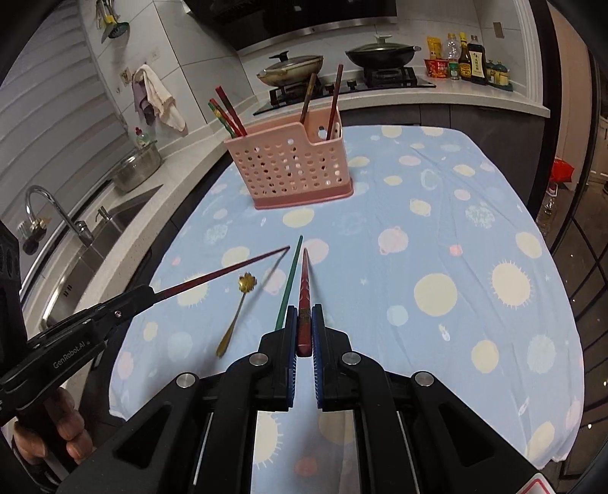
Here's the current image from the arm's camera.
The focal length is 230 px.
From the camera, how far is point (472, 158)? [meters] Digits only. 0.374
distance from camera to point (455, 131)? [meters] Digits only. 0.453
Estimate how far from the lens point (462, 241) is. [meters] Digits only. 0.261
Let me know the depth of point (142, 118). [meters] Digits only. 0.758
